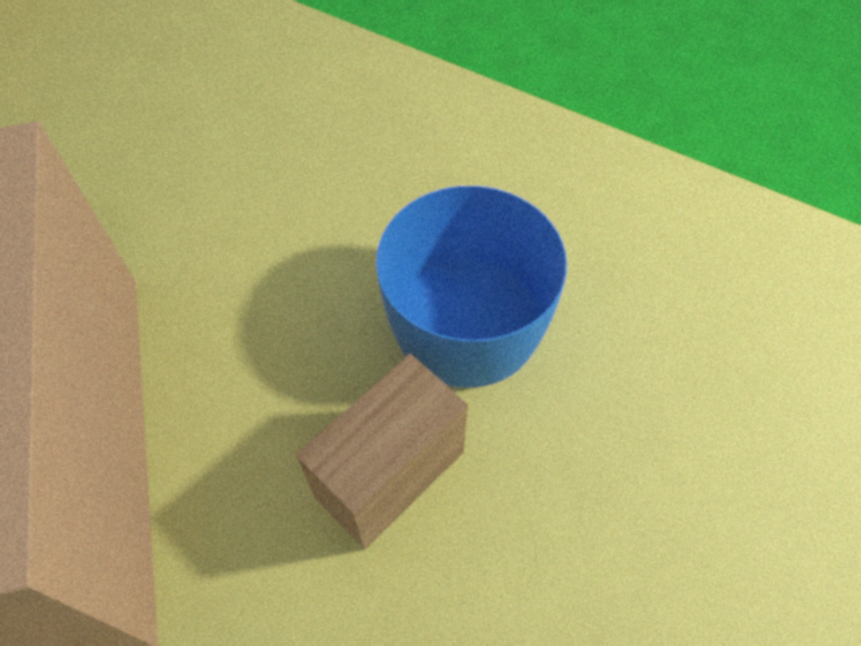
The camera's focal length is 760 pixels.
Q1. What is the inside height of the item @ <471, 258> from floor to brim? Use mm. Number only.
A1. 74

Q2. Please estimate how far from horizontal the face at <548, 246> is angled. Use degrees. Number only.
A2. 87

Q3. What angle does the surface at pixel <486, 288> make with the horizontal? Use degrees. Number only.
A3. 0

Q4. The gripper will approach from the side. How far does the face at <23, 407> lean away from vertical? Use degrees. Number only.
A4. 89

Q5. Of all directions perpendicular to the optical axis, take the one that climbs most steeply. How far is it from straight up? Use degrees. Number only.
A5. 59

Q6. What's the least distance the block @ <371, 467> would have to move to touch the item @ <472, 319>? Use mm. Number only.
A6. 16

